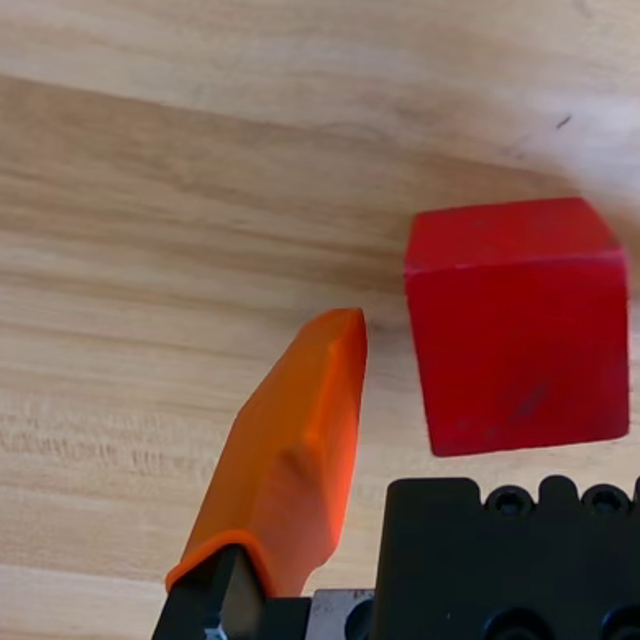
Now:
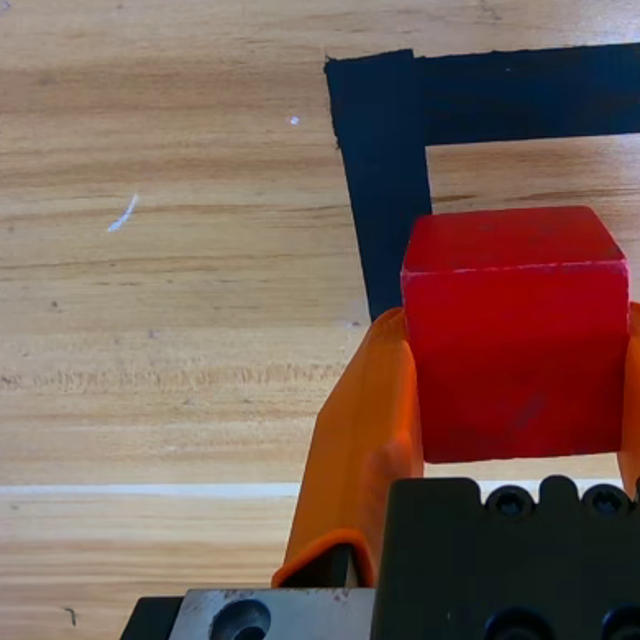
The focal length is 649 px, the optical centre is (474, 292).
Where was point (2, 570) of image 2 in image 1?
out of view
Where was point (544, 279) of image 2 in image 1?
moved
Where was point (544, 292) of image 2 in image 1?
moved
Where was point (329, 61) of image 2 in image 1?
out of view
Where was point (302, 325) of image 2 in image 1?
out of view
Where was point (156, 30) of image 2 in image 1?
out of view
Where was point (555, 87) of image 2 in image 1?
out of view
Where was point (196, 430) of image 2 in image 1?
out of view
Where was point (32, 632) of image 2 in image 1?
out of view
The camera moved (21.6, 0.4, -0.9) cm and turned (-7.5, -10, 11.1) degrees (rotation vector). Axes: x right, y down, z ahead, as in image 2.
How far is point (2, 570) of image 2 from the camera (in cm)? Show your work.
Same point in image 1: out of view, so can't triangulate
Depth by eye ≈ 23.8 cm
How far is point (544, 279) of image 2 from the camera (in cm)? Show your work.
Same point in image 1: it moved, so can't triangulate
Depth by eye ≈ 11.4 cm
